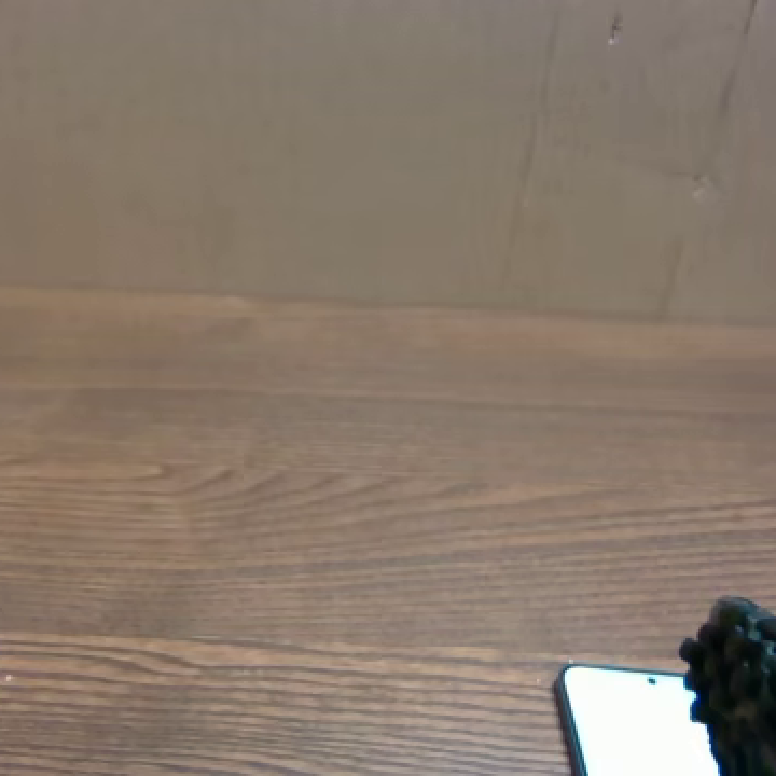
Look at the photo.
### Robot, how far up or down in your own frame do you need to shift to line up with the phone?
16.6 centimetres down

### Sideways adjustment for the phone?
12.5 centimetres right

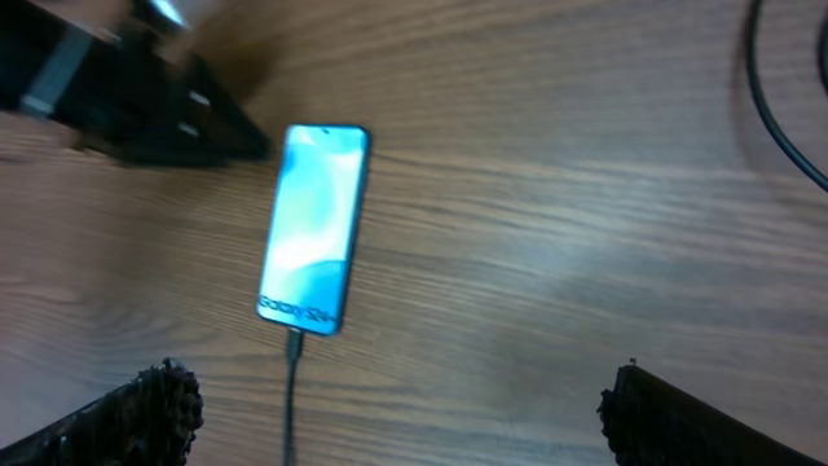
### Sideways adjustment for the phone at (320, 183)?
7.1 centimetres left

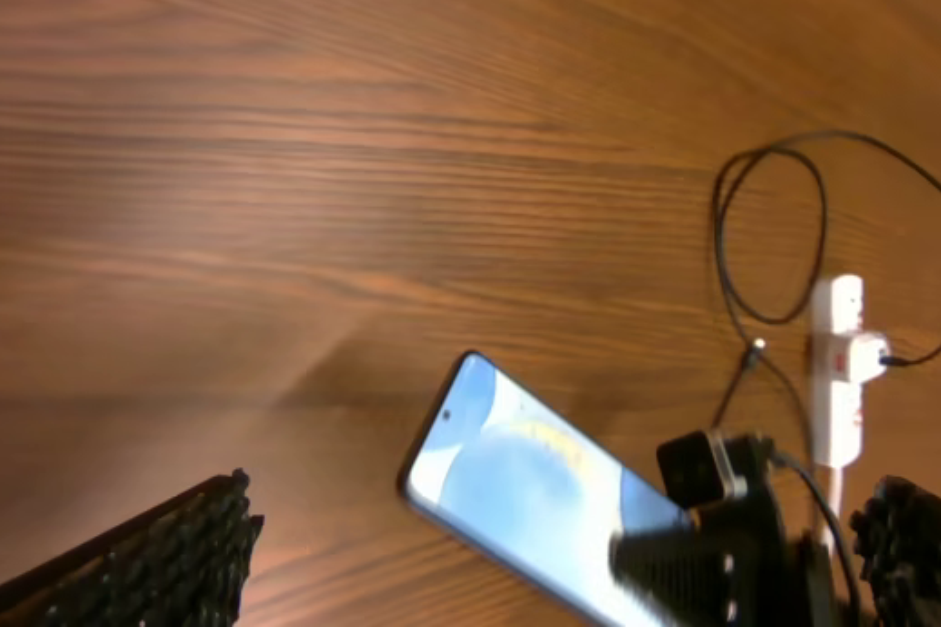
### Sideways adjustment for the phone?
1.3 centimetres left

